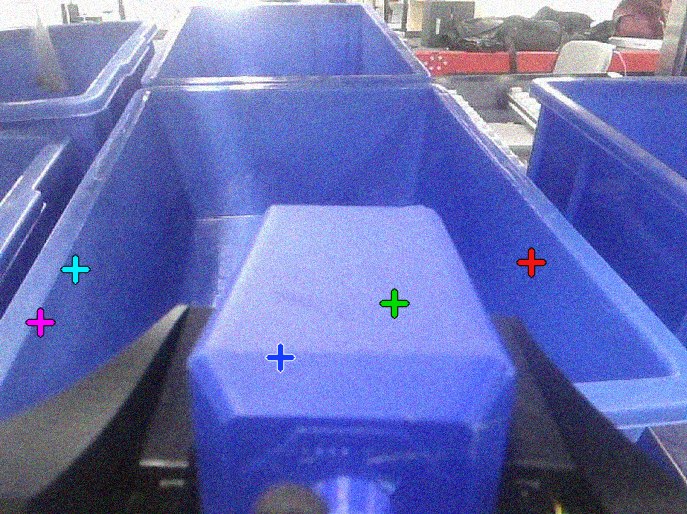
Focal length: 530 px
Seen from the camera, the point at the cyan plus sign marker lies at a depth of three hundred thirty-one millimetres.
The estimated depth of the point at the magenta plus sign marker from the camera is two hundred eighty-two millimetres.
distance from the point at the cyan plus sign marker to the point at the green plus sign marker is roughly three hundred two millimetres
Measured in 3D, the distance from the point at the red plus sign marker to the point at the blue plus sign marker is three hundred fifty-six millimetres.
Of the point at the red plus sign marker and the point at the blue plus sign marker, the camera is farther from the point at the red plus sign marker.
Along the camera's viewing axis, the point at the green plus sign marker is eighty millimetres out.
